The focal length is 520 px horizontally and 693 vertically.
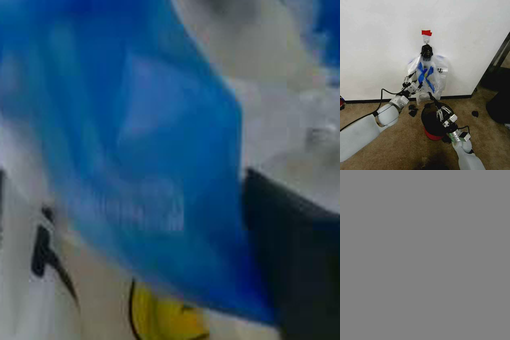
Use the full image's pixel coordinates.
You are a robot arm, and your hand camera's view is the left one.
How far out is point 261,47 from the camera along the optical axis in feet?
0.868

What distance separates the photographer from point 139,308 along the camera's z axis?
0.869 feet

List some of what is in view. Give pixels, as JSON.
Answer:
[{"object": "garbage bag", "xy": [98, 126]}]

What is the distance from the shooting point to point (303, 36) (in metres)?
0.270

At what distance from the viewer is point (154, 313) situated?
0.879 ft
